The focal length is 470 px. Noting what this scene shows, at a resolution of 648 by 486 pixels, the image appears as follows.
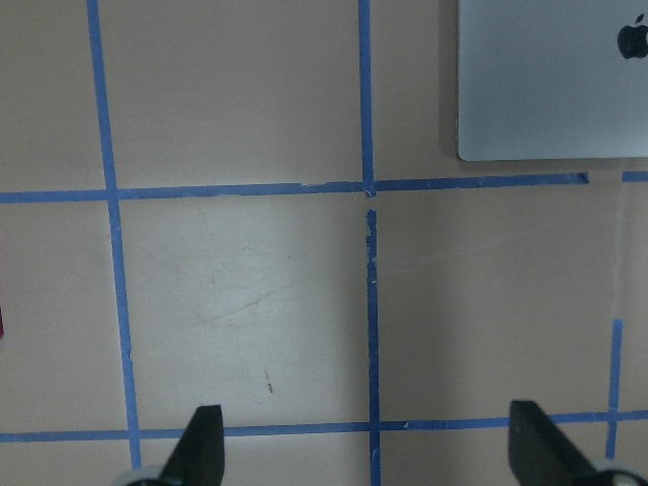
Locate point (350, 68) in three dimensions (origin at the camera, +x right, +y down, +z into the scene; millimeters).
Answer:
(22, -160, 425)

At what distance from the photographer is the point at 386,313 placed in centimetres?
45.7

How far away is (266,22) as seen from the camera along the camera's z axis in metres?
0.418

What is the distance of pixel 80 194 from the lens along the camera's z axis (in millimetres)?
438

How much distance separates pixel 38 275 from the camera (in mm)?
448

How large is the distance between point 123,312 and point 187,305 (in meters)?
0.063

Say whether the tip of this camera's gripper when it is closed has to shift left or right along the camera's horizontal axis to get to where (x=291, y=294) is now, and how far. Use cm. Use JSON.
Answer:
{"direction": "left", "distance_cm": 4.7}

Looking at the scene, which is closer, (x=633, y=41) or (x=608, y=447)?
(x=633, y=41)

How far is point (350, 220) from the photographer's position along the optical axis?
0.444 m

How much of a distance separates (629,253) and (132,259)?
0.476 m

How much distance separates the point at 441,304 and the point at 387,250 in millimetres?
76

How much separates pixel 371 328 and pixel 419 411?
10.0cm

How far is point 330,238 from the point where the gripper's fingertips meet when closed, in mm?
293

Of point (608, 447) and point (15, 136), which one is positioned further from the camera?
point (608, 447)

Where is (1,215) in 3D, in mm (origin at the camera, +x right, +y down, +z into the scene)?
(-306, -28, 440)

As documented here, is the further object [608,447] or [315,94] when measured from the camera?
[608,447]

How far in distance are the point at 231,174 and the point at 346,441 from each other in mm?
289

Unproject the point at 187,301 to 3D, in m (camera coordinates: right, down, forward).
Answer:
(-0.134, 0.054, 0.454)

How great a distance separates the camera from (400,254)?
17.69 inches

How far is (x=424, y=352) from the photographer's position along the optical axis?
463mm

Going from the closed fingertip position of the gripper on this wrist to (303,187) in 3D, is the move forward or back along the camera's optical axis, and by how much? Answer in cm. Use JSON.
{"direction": "forward", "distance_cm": 27.9}

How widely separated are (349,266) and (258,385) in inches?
5.88

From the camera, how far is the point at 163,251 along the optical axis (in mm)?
447

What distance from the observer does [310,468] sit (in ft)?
1.572

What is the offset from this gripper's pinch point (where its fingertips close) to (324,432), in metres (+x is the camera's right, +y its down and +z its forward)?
(-0.015, 0.132, 0.314)
